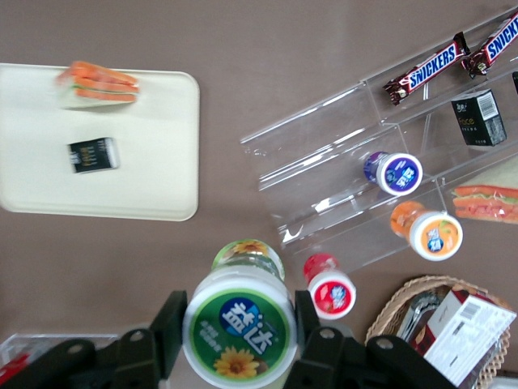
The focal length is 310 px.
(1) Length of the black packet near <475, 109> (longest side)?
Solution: Around 3.0 inches, longest side.
